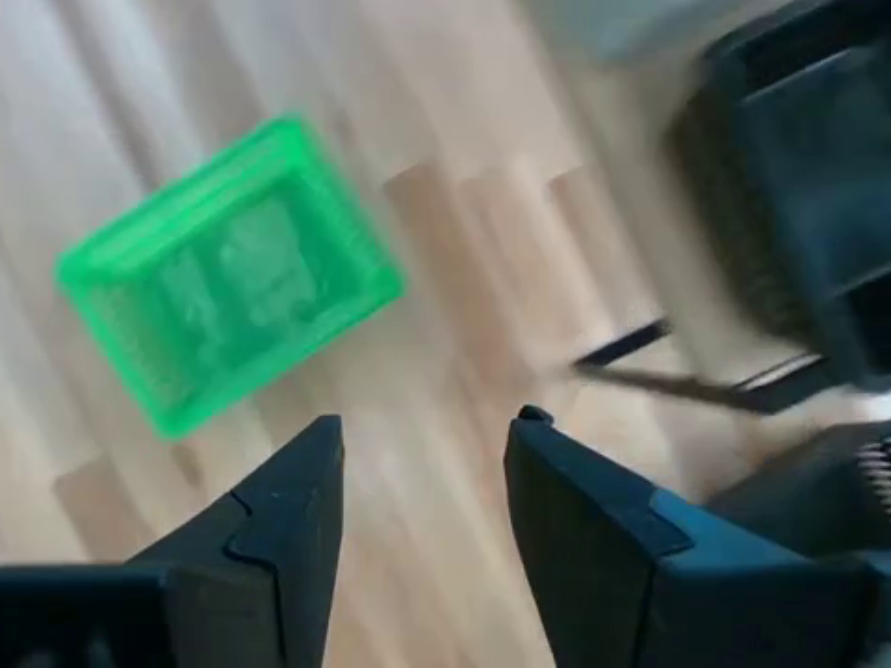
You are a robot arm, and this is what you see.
Would the black basket seen at [812, 132] mostly fit inside a crop of the image's left half?
Answer: No
To spot the black basket seen at [812, 132] near the end of an edge-to-edge sweep of the photo, should the sweep begin at the right or left edge?
Answer: Left
